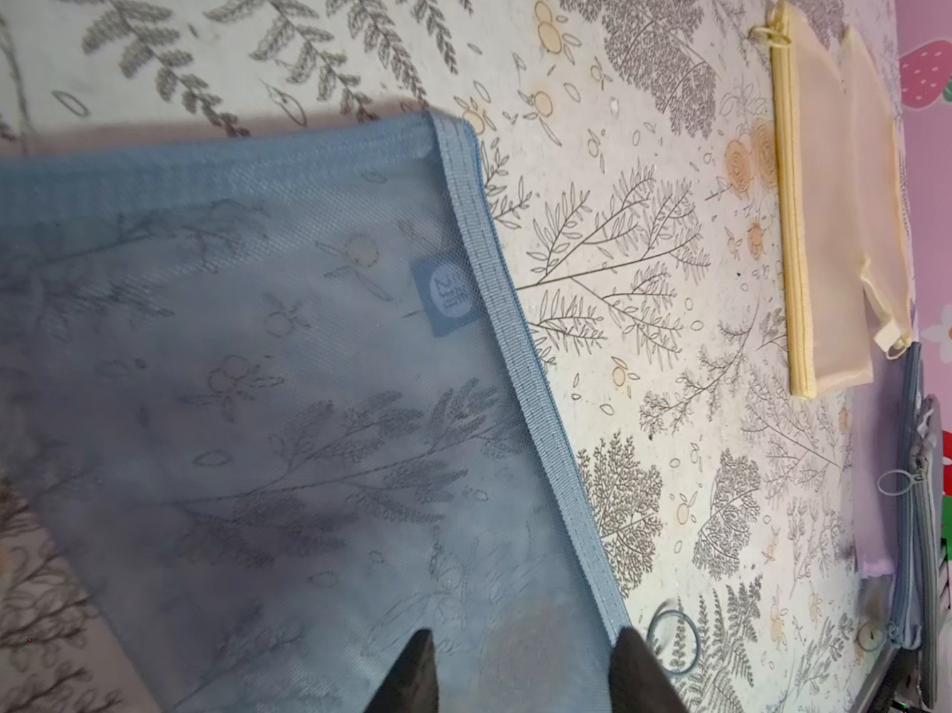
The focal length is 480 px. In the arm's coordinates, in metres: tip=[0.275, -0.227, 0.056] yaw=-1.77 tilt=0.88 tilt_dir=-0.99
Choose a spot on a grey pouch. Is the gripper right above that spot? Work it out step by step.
Grey pouch: pixel (910, 522)
Where the gripper would land: (422, 586)
Gap right in the picture ≈ 0.398 m
Gap up in the picture ≈ -0.030 m, after correcting for the viewing angle (in raw pixels, the point is above the landing spot)
Picture right, in the arm's axes = (cos(yaw), sin(yaw)) = (cos(-1.77), sin(-1.77)) = (-0.198, -0.980)
Picture up, in the arm's axes = (-sin(yaw), cos(yaw)) = (0.980, -0.198)
Move = gap right × picture right + gap up × picture up = 0.398 × (-0.198, -0.980) + (-0.030) × (0.980, -0.198) = (-0.108, -0.384) m
Target = tip + move = (0.275, -0.227) + (-0.108, -0.384) = (0.167, -0.611) m
Length of the move = √((-0.108)² + (-0.384)²) = 0.399 m
Lined up (within 0.02 m)? 0.399 ≥ 0.02, so no
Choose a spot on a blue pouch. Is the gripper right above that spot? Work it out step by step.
Blue pouch: pixel (250, 390)
Where the gripper would land: (422, 586)
Gap right in the picture ≈ -0.044 m
Gap up in the picture ≈ 0.048 m
Picture right, in the arm's axes = (cos(yaw), sin(yaw)) = (cos(-1.77), sin(-1.77)) = (-0.198, -0.980)
Picture up, in the arm's axes = (-sin(yaw), cos(yaw)) = (0.980, -0.198)
Move = gap right × picture right + gap up × picture up = -0.044 × (-0.198, -0.980) + 0.048 × (0.980, -0.198) = (0.056, 0.034) m
Target = tip + move = (0.275, -0.227) + (0.056, 0.034) = (0.331, -0.193) m
Length of the move = √(0.056² + 0.034²) = 0.066 m
Lined up (within 0.02 m)? 0.066 ≥ 0.02, so no
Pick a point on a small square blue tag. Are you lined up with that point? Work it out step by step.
Small square blue tag: pixel (449, 295)
Where the gripper would land: (422, 586)
Gap right in the picture ≈ 0.006 m
Gap up in the picture ≈ 0.077 m
Picture right, in the arm's axes = (cos(yaw), sin(yaw)) = (cos(-1.77), sin(-1.77)) = (-0.198, -0.980)
Picture up, in the arm's axes = (-sin(yaw), cos(yaw)) = (0.980, -0.198)
Move = gap right × picture right + gap up × picture up = 0.006 × (-0.198, -0.980) + 0.077 × (0.980, -0.198) = (0.074, -0.021) m
Target = tip + move = (0.275, -0.227) + (0.074, -0.021) = (0.349, -0.248) m
Length of the move = √(0.074² + (-0.021)²) = 0.077 m
Lined up (within 0.02 m)? 0.077 ≥ 0.02, so no
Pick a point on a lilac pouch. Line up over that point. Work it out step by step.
Lilac pouch: pixel (869, 463)
Where the gripper would land: (422, 586)
Gap right in the picture ≈ 0.389 m
Gap up in the picture ≈ 0.011 m
Picture right, in the arm's axes = (cos(yaw), sin(yaw)) = (cos(-1.77), sin(-1.77)) = (-0.198, -0.980)
Picture up, in the arm's axes = (-sin(yaw), cos(yaw)) = (0.980, -0.198)
Move = gap right × picture right + gap up × picture up = 0.389 × (-0.198, -0.980) + 0.011 × (0.980, -0.198) = (-0.066, -0.383) m
Target = tip + move = (0.275, -0.227) + (-0.066, -0.383) = (0.209, -0.610) m
Length of the move = √((-0.066)² + (-0.383)²) = 0.389 m
Lined up already (within 0.02 m)? 0.389 ≥ 0.02, so no
